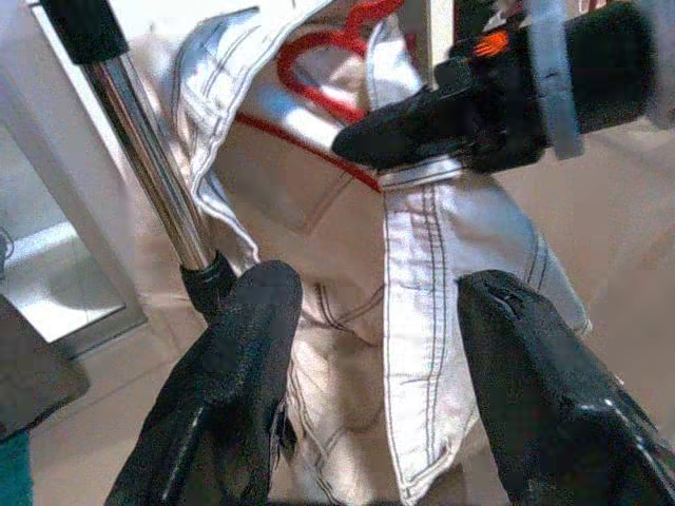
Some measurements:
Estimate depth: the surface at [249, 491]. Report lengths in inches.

2.7 in, roughly.

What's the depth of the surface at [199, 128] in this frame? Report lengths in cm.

I'd say 22.6 cm.

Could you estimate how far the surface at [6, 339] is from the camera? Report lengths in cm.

The camera is 86.7 cm from the surface at [6, 339].

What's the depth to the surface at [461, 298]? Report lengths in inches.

Roughly 4.0 in.

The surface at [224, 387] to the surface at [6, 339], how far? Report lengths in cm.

Around 105.5 cm.

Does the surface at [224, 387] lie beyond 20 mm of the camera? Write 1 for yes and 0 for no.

1

